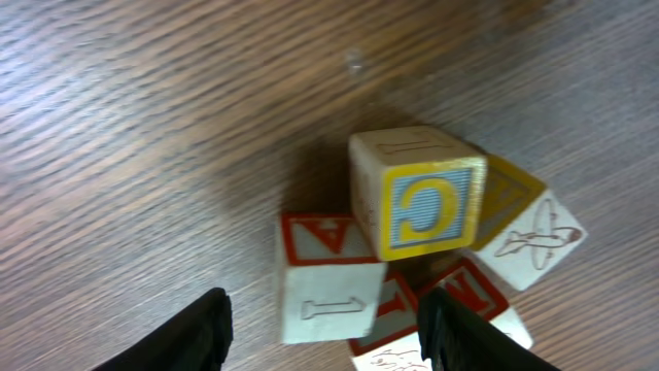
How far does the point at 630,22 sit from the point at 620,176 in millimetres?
64

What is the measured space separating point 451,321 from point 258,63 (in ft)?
0.271

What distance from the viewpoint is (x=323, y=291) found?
0.095 meters

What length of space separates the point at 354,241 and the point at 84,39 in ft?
0.294

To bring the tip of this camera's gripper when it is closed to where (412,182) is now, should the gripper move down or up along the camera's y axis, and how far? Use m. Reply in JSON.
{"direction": "up", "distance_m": 0.035}

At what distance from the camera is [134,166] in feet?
0.325

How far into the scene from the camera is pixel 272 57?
3.68 inches

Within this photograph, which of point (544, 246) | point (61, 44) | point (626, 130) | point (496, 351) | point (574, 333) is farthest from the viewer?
point (574, 333)

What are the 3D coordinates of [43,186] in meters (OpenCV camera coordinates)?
(-0.084, 0.000, 0.096)

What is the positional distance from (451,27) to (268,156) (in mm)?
68

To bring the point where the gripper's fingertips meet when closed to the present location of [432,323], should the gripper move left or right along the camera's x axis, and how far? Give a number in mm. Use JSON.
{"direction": "right", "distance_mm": 28}

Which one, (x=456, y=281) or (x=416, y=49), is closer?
(x=416, y=49)

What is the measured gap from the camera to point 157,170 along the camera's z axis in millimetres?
101

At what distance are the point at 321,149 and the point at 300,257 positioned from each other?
0.035 meters

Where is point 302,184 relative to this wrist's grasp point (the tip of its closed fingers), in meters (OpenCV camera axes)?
(-0.009, -0.034, 0.017)

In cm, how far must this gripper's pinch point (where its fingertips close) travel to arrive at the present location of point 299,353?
6.8

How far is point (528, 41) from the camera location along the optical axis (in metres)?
0.107

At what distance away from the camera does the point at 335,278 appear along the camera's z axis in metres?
0.094

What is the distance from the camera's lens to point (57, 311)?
11.5 centimetres

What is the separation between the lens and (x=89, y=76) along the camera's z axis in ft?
0.285

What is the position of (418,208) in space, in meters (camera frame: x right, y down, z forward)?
(0.023, 0.006, 0.089)

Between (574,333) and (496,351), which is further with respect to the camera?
(574,333)

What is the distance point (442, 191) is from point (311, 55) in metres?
0.053

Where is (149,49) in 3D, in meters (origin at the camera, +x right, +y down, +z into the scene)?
(-0.048, -0.036, 0.087)

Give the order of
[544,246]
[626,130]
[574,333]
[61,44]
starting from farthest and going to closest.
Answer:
1. [574,333]
2. [626,130]
3. [544,246]
4. [61,44]

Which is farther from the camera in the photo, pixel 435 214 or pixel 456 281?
pixel 456 281

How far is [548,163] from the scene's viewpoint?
13.0 cm
